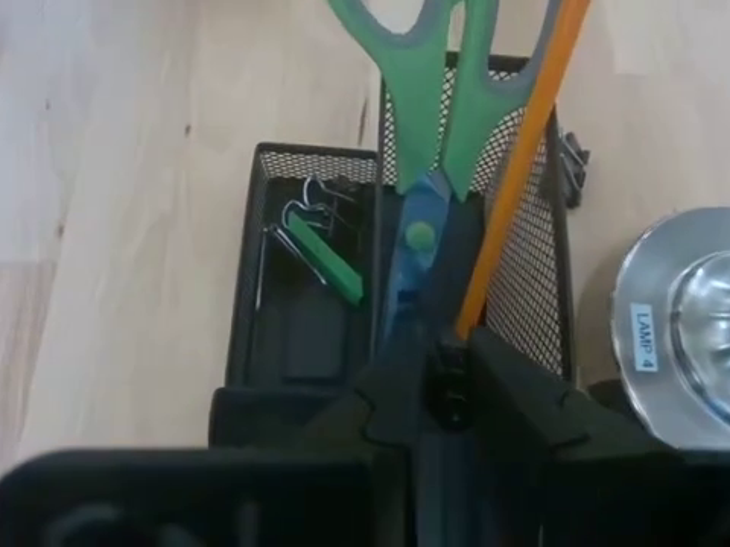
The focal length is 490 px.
How much distance separates the camera from the spot at pixel [268, 284]? 22.6 centimeters
which one is more distant the green eraser near [327, 263] or the spot at pixel [25, 34] the spot at pixel [25, 34]
Given the spot at pixel [85, 227] and the spot at pixel [627, 265], return the one farther from the camera. the spot at pixel [85, 227]
What's the length of the vector from the green eraser near [327, 263] to the spot at pixel [25, 34]? 21.0 centimeters
For the log: distance between the spot at pixel [586, 172] and the spot at pixel [627, 265]? 6.9 centimeters
